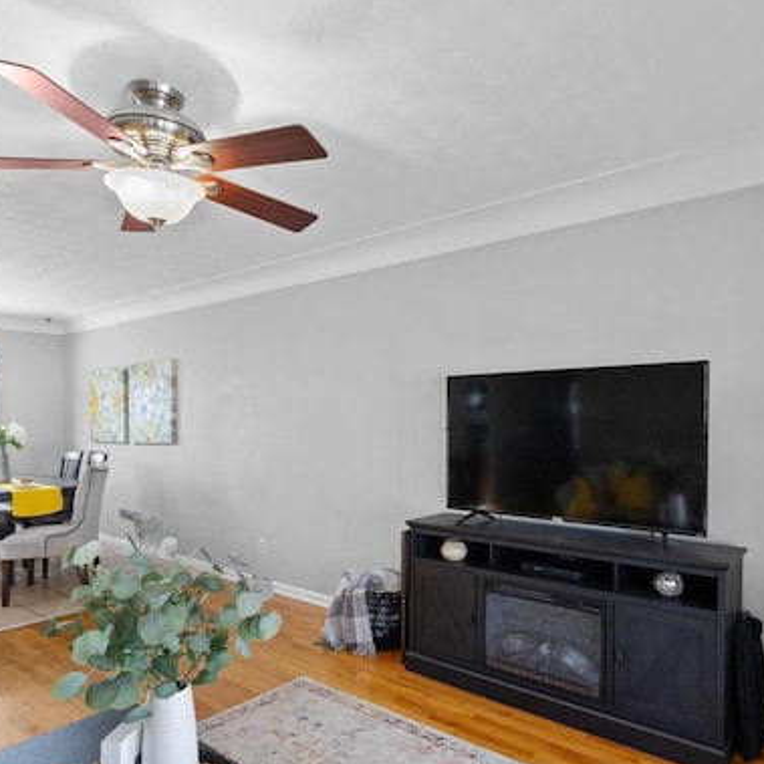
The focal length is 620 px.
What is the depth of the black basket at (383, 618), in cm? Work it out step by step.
Edge pixels: (382, 591), (382, 651)
Real span ≈ 35.5 cm
Apparent span = 651 - 591 = 60 px
Distance from the camera = focal length × real span / apparent span = 620 × 35.5 / 60 = 366.8 cm
